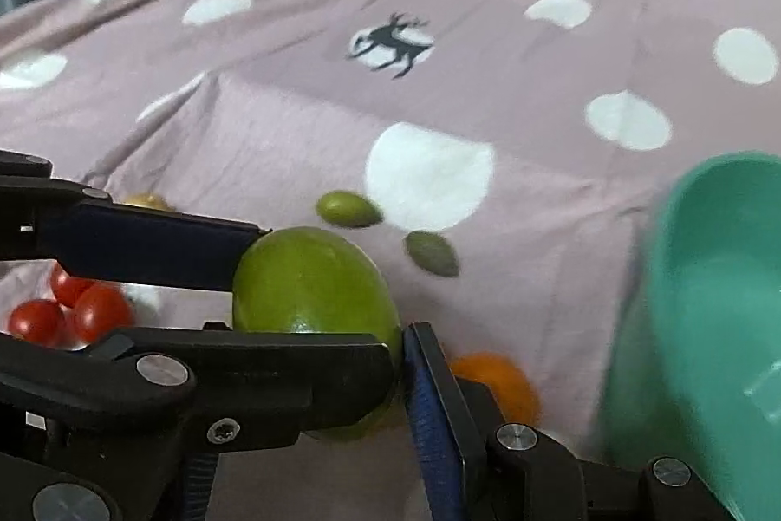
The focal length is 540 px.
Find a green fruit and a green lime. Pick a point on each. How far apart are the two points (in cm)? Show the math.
Green fruit: pixel (347, 210), depth ≈ 28.2 cm
Green lime: pixel (303, 280), depth ≈ 11.8 cm
Gap across the image ≈ 2.2 cm
Depth gap = 28.2 - 11.8 = 16.4 cm
Straight-line distance = sqrt(gap across the image^2 + depth gap^2) = sqrt(2.2^2 + 16.4^2) = 16.5 cm
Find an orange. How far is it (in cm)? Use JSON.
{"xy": [516, 394], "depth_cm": 17.1}
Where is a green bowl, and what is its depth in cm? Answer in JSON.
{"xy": [732, 366], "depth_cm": 19.4}
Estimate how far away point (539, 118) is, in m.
0.35
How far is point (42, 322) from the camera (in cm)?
22.3
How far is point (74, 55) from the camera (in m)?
0.46
